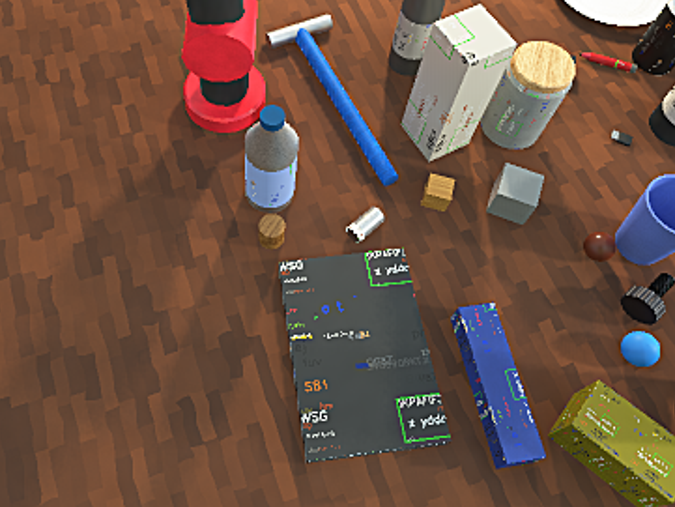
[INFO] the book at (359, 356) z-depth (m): 0.839
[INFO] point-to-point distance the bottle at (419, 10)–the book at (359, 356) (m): 0.488
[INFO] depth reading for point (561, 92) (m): 0.906
